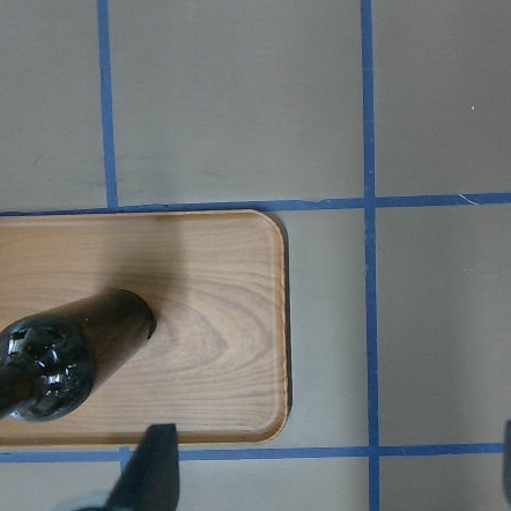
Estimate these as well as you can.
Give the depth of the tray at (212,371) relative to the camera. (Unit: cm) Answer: ~51.8 cm
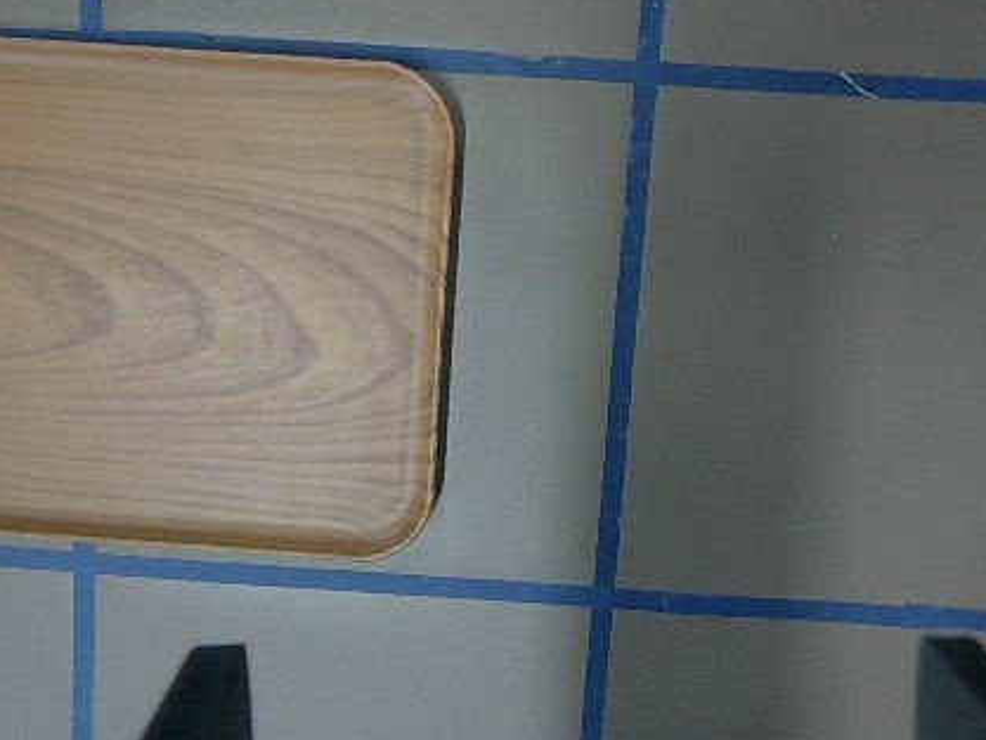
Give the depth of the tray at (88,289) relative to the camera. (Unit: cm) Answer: ~49.7 cm
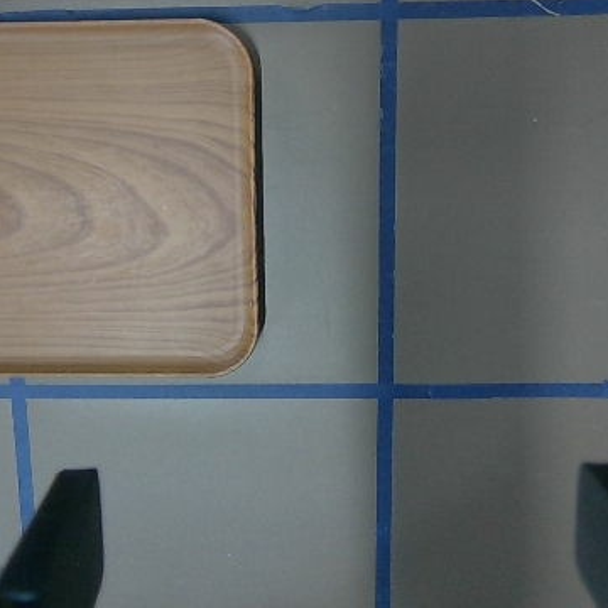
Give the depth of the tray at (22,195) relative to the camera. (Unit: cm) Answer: ~49.7 cm
